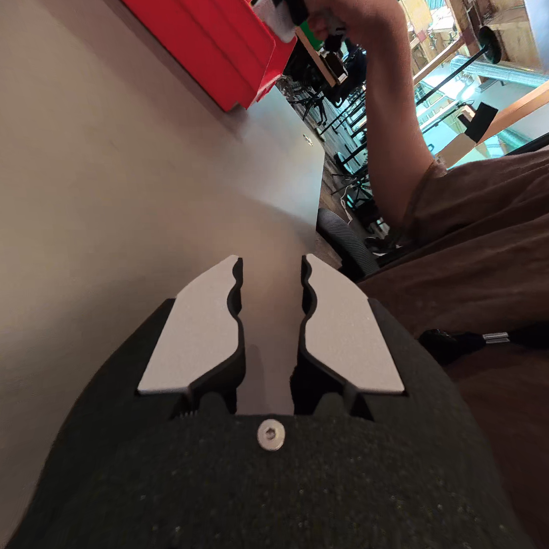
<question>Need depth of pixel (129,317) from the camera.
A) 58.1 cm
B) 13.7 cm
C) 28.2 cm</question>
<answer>B</answer>
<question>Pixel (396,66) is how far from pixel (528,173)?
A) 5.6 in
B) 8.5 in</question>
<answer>B</answer>
